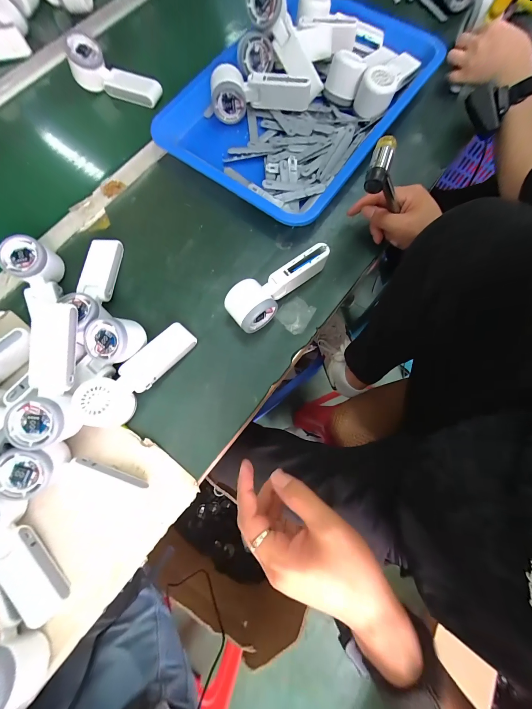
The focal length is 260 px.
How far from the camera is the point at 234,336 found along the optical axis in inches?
15.10

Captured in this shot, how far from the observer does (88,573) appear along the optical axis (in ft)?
1.03

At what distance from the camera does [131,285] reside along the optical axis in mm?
407

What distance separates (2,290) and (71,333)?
20.3 cm

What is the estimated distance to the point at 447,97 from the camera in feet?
1.56

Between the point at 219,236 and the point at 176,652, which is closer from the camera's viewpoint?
the point at 219,236

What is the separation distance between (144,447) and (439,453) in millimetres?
387

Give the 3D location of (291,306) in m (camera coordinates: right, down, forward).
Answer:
(0.039, -0.073, 0.394)

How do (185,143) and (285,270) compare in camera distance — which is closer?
(285,270)

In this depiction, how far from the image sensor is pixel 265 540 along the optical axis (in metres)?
0.21

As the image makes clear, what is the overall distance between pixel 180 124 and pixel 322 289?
0.39m

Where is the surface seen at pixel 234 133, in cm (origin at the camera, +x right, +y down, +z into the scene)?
(-5.6, -39.2, 46.2)

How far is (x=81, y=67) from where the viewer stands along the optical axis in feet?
1.59

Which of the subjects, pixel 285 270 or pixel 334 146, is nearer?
pixel 285 270

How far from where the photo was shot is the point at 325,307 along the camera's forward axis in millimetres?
394

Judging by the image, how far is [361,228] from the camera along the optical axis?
0.41 m

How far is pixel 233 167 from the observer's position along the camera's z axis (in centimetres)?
44.9

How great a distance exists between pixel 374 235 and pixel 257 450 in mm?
420

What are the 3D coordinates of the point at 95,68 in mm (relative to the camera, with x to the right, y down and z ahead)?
(-312, -523, 477)

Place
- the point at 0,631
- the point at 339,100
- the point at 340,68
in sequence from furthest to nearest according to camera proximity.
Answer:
the point at 339,100 > the point at 340,68 > the point at 0,631

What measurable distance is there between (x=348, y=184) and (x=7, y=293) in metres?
0.57

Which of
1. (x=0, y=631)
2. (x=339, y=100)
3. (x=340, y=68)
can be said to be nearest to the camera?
(x=0, y=631)

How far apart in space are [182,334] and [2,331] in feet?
0.91
